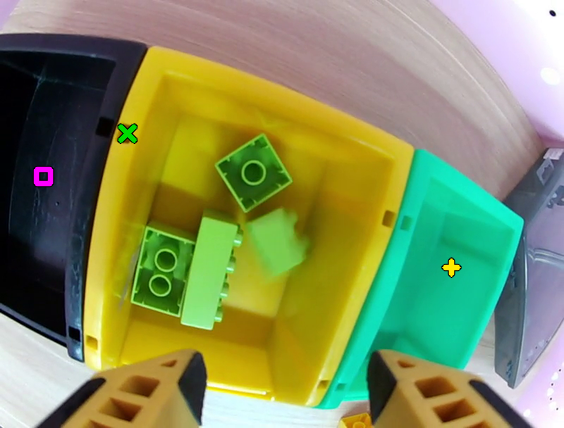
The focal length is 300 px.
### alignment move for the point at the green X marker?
Aiming the tool tip at the point at the green X marker without moving forward requires 0.059 m left and 0.070 m up.

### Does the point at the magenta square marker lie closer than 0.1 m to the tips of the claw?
no

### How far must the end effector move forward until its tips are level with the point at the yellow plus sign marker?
In the gripper's forward direction, the gap from the tips to the point at the yellow plus sign marker measures 0.107 m.

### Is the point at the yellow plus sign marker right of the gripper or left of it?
To reach the point at the yellow plus sign marker, the hand has to go right.

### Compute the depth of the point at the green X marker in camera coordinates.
The z-distance from the camera to the point at the green X marker is 0.093 m.

